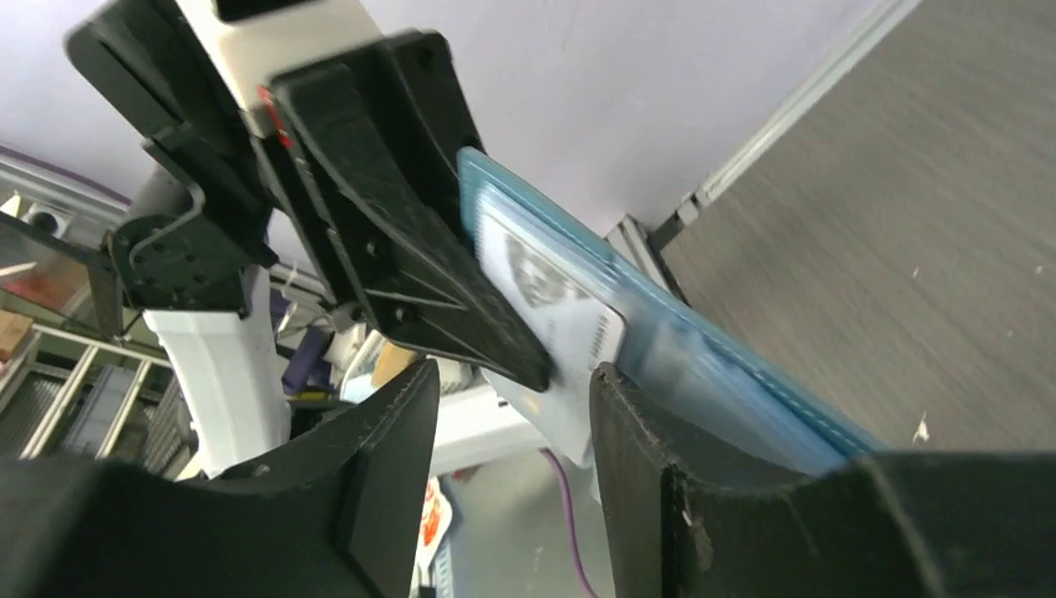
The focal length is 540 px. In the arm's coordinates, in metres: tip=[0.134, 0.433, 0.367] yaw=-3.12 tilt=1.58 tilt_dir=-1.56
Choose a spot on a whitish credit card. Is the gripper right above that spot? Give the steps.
Whitish credit card: at (577, 327)
Spot straight below the gripper: (967, 577)
Gap right in the picture ~ 0.015 m, after correcting for the viewing angle (in raw pixels, the point is left of the landing spot)
Gap up in the picture ~ 0.013 m
Picture right, in the arm's axes = (cos(yaw), sin(yaw)) = (cos(-3.12), sin(-3.12)) = (-1.000, -0.022)
Picture up, in the arm's axes = (-sin(yaw), cos(yaw)) = (0.022, -1.000)
Move = gap right * picture right + gap up * picture up = 0.015 * (-1.000, -0.022) + 0.013 * (0.022, -1.000) = (-0.015, -0.013) m
New position = tip + move = (0.134, 0.433) + (-0.015, -0.013) = (0.119, 0.420) m
Distance to move = sqrt((-0.015)**2 + (-0.013)**2) = 0.01985 m
Lined up (within 0.02 m)? 0.01985 < 0.02, so yes
